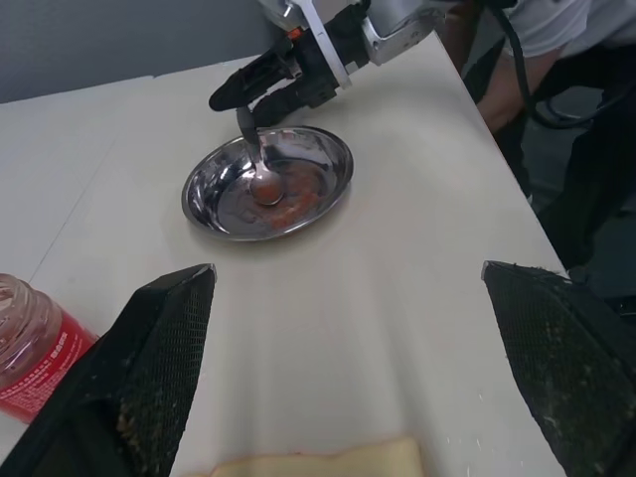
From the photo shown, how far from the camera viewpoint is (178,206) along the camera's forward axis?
351 millimetres

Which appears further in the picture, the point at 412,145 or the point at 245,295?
the point at 412,145

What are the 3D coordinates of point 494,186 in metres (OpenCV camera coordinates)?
(0.134, -0.041, 0.294)

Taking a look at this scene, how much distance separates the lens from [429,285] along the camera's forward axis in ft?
0.799

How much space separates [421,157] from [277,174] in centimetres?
12.3

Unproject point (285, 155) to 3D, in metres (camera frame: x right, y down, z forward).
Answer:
(-0.028, -0.076, 0.349)

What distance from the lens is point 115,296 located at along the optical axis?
0.292 m

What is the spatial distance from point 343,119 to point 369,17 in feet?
0.326

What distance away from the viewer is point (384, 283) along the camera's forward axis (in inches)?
9.89

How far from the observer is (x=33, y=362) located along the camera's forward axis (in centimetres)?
18.9

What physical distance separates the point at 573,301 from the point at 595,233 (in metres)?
0.989

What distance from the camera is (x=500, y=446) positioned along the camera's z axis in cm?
17.6

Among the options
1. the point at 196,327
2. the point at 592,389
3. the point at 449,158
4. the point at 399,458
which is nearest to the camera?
the point at 592,389

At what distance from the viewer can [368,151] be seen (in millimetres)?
348

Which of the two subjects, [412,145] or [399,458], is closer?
[399,458]

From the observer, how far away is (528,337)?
0.267 feet

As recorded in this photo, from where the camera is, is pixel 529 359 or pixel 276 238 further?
pixel 276 238

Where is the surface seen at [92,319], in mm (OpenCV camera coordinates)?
(-162, 57, 280)

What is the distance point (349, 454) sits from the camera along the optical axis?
0.590ft

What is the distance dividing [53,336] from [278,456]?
12.8 centimetres

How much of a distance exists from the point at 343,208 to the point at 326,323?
0.103 m

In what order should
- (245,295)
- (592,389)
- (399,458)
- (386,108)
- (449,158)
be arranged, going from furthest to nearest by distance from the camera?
(386,108), (449,158), (245,295), (399,458), (592,389)
